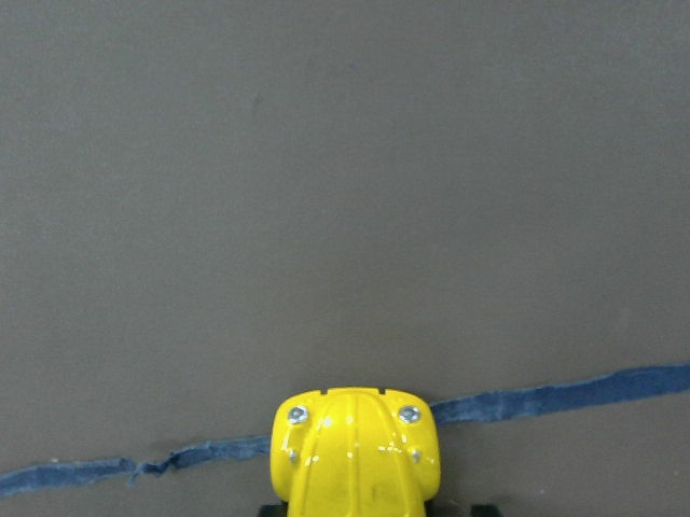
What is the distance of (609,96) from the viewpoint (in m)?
0.157

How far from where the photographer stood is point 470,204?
0.159 metres

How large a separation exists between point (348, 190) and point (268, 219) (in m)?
0.027

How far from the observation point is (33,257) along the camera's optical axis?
0.165 meters

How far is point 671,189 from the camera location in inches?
6.16

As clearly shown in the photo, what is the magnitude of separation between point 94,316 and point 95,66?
82 mm

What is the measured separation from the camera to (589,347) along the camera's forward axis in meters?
0.158

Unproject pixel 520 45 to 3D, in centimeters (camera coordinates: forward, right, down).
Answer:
(15.8, 5.5, -6.8)

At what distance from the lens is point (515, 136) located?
15.8cm

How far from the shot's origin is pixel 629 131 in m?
0.157

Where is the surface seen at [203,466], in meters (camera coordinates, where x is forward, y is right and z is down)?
(0.164, -0.046, 0.067)

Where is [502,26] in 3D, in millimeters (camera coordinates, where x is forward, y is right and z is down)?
(158, 50, -74)

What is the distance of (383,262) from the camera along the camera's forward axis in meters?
0.160

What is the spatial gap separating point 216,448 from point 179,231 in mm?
72

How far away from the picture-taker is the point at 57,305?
0.165 metres

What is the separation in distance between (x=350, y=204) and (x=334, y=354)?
4.9 cm

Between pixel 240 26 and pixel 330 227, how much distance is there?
0.071 metres

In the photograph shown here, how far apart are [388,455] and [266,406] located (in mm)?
47
